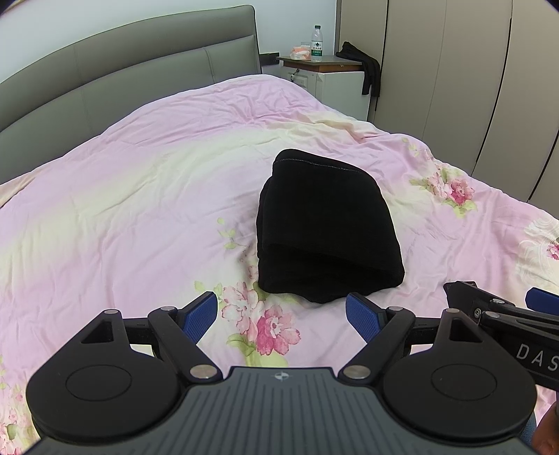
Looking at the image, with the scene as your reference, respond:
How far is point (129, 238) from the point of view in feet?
1.52

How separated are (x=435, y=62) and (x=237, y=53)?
1.09m

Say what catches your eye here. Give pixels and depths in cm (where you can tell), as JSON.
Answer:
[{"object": "nightstand", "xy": [325, 77], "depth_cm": 118.6}, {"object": "grey headboard", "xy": [122, 70], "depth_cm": 83.7}, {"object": "dark garment", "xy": [367, 65], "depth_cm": 128.8}, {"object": "water bottle", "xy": [316, 43]}, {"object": "pink floral bedspread", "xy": [122, 210], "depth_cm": 52.2}]

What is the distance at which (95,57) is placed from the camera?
737 mm

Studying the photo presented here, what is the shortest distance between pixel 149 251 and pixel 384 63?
1660 mm

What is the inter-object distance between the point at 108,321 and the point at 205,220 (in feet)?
1.41

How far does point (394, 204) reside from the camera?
1.800 ft

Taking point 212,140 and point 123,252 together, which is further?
point 212,140

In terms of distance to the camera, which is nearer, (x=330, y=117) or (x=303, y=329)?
(x=303, y=329)

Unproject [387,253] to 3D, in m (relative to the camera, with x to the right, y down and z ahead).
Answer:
(0.167, 0.033, 0.368)

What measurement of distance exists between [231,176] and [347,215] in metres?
0.33

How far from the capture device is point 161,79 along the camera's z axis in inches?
36.89

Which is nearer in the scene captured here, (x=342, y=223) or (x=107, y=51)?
(x=342, y=223)

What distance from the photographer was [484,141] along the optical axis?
40.15 inches

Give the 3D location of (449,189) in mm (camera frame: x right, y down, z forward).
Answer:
(447, -112, 564)

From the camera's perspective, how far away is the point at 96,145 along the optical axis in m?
0.71

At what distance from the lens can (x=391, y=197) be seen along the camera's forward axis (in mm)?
565

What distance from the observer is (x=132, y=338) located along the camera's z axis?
0.08 metres
